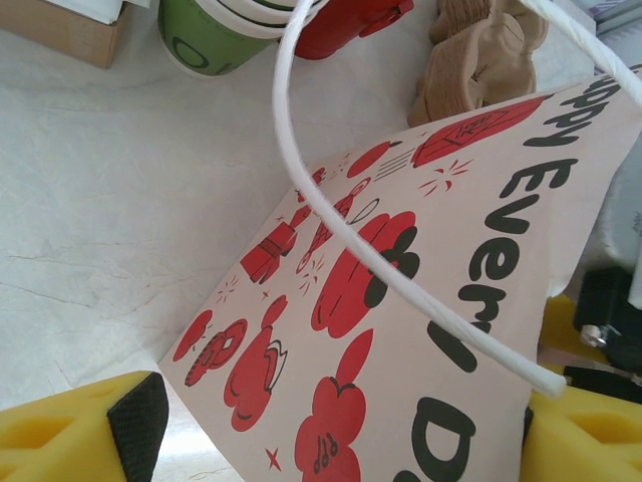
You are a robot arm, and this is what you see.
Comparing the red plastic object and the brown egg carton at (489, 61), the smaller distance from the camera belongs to the red plastic object.
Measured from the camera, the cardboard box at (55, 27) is 227 millimeters away.
